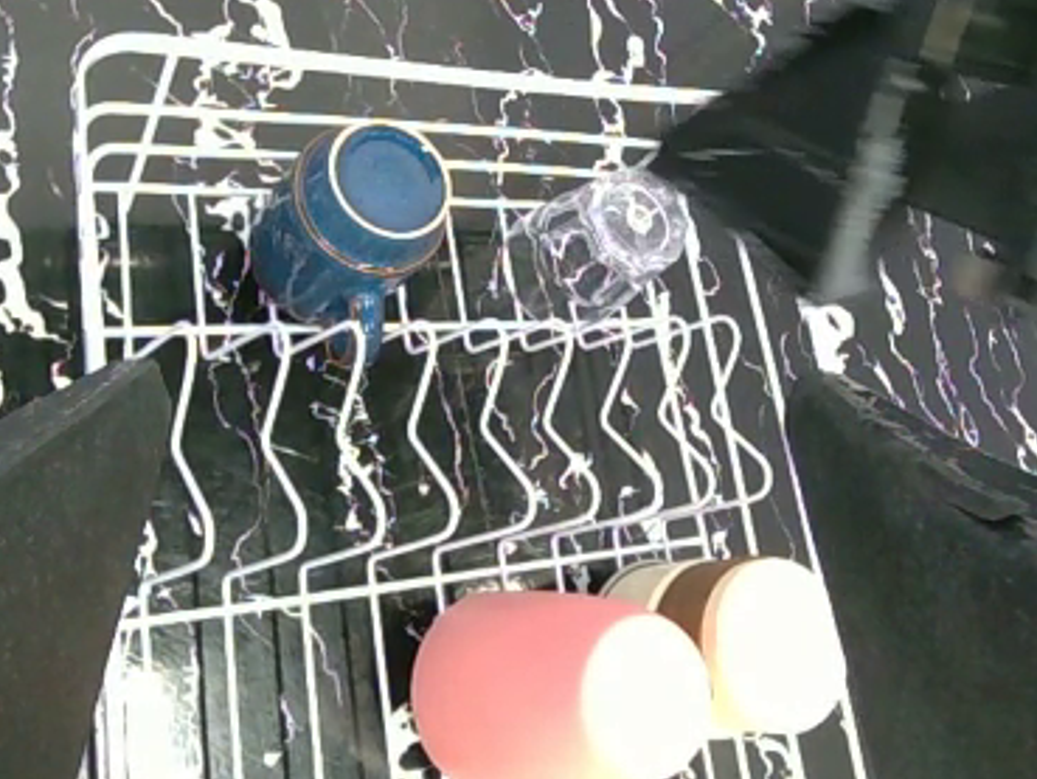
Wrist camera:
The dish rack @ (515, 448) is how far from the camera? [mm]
About 517 mm

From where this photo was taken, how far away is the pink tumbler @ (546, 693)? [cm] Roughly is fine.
About 36 cm

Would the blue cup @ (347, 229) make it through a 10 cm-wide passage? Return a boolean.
True

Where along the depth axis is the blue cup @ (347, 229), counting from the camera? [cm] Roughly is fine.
About 40 cm

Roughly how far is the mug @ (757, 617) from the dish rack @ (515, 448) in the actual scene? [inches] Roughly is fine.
About 6 in

